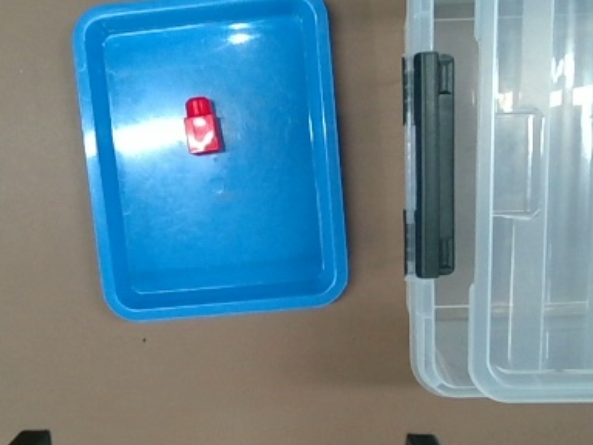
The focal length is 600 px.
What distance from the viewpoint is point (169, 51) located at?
0.638m

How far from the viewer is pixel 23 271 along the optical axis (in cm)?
65.7

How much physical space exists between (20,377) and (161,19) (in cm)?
43.1

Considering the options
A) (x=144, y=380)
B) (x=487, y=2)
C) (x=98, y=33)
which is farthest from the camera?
(x=144, y=380)

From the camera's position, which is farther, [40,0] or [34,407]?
[34,407]

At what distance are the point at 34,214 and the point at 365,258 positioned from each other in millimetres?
370

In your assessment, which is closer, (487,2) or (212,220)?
(487,2)

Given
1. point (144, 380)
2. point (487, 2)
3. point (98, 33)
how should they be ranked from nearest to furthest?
point (487, 2) < point (98, 33) < point (144, 380)

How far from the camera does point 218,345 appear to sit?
2.194ft

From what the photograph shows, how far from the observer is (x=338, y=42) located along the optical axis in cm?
64.1

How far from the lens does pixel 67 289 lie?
0.660 m

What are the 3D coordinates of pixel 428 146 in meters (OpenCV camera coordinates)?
(0.104, -0.060, 0.480)

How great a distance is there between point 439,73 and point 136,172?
339 millimetres

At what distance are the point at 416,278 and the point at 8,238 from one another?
0.450 metres

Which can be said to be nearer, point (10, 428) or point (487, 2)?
point (487, 2)

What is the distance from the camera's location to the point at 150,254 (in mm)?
657

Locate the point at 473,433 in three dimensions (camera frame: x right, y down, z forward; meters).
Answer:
(0.201, 0.241, 0.683)

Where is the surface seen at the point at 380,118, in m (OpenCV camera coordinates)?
(0.089, -0.111, 0.649)

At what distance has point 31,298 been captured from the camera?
2.166ft

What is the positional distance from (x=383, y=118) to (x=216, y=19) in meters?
0.204

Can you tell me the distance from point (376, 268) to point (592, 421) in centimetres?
30.4

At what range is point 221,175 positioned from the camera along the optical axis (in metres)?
0.651

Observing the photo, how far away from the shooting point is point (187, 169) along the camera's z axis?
65.0 cm
